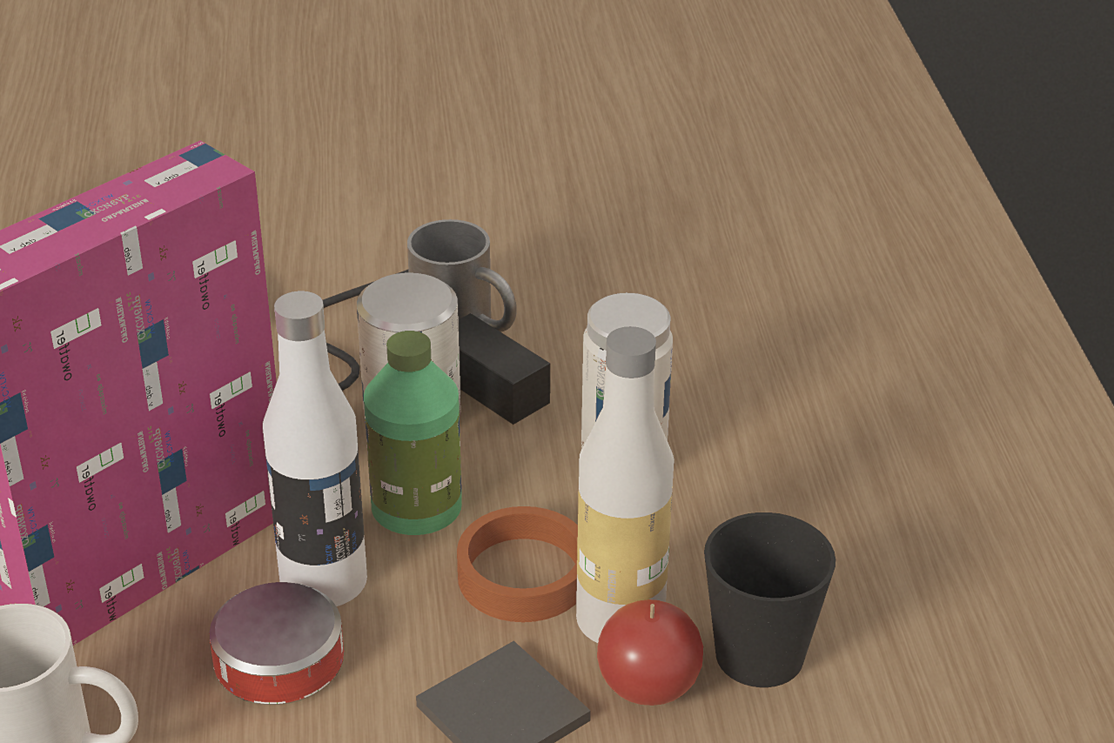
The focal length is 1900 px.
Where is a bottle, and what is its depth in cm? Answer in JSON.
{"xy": [624, 489], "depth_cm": 117.7}
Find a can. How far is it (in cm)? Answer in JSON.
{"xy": [277, 643], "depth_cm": 121.2}
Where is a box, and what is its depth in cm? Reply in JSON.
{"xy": [132, 387], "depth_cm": 119.5}
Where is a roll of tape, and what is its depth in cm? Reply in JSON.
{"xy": [511, 598], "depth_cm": 126.6}
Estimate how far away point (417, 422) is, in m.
1.287
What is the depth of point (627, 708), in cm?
121.7
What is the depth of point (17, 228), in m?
1.137
